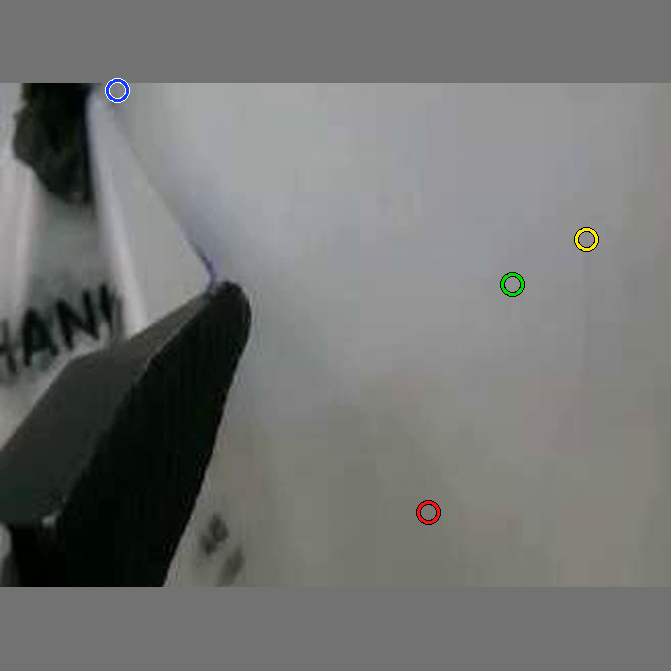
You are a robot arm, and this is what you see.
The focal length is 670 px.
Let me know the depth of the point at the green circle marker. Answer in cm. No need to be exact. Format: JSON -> {"estimate_cm": 55}
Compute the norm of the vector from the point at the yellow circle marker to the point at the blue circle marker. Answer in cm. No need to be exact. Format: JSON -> {"estimate_cm": 39}
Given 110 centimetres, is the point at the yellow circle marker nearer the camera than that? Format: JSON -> {"estimate": true}
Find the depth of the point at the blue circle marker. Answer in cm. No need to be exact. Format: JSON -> {"estimate_cm": 54}
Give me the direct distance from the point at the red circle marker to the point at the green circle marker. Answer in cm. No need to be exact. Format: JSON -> {"estimate_cm": 16}
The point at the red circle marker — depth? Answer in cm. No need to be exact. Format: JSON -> {"estimate_cm": 58}
